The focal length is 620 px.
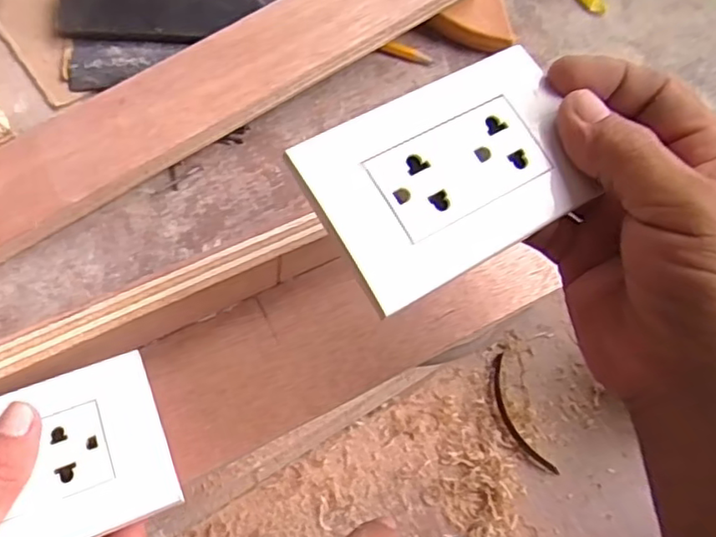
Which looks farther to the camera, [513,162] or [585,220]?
[585,220]

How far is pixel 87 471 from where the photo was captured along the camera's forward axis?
246 millimetres

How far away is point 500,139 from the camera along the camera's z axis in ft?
0.816

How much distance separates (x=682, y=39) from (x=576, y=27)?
0.264 feet

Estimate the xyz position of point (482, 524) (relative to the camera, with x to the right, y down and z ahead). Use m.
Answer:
(0.153, 0.319, 0.789)

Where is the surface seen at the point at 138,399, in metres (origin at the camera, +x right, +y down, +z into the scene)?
(-0.098, 0.058, 0.267)

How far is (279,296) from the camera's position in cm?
34.1

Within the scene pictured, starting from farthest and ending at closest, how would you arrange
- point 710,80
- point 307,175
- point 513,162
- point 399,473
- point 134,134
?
point 399,473
point 710,80
point 134,134
point 513,162
point 307,175

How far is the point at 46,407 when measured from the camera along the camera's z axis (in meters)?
0.256

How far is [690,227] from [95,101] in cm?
31.2

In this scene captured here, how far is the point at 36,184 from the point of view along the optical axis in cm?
33.4

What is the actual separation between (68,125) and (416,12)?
0.232m

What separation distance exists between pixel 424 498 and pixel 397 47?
572 mm

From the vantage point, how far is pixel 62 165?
0.339 meters

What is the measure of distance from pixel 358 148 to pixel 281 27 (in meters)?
0.193

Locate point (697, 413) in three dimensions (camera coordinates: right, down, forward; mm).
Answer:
(121, 52, 235)

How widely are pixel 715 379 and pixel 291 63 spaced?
280mm

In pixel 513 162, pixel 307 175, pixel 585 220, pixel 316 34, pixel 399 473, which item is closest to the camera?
pixel 307 175

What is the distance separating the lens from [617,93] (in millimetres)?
262

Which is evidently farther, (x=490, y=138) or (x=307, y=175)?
(x=490, y=138)

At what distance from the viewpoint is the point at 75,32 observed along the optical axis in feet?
1.317

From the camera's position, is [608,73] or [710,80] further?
[710,80]

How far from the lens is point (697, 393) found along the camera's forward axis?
231 millimetres
